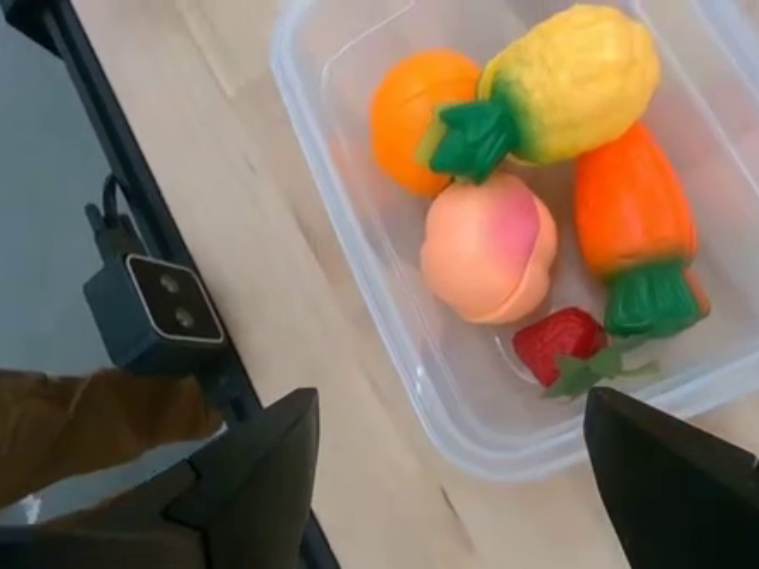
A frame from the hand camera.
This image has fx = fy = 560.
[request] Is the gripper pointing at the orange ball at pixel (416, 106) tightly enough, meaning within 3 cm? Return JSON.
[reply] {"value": false}
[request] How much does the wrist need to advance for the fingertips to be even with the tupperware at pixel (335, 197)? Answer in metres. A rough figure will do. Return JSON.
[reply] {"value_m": 0.09}
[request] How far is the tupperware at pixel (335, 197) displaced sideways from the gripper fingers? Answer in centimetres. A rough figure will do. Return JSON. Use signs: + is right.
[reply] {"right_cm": -3}
